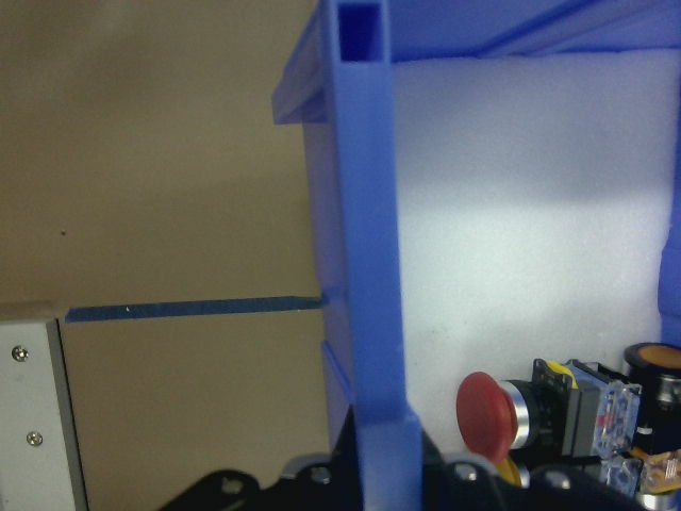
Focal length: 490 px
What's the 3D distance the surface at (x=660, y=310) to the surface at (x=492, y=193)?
roughly 12.1 centimetres
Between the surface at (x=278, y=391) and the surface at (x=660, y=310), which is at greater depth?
Probably the surface at (x=278, y=391).
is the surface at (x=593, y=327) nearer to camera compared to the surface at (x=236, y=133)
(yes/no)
yes
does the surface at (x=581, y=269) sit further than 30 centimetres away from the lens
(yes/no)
no
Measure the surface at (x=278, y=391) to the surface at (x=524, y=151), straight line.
About 21.7 centimetres, straight-line.
